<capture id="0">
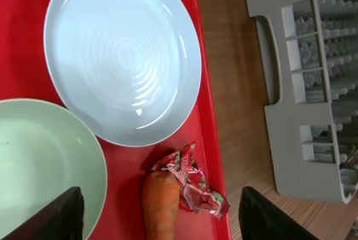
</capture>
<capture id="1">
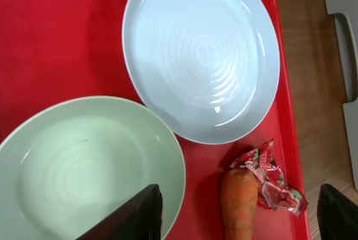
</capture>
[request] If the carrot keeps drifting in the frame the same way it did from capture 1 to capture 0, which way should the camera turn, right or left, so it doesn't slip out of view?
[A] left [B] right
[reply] A
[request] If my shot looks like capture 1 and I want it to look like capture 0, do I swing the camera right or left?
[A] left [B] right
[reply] B
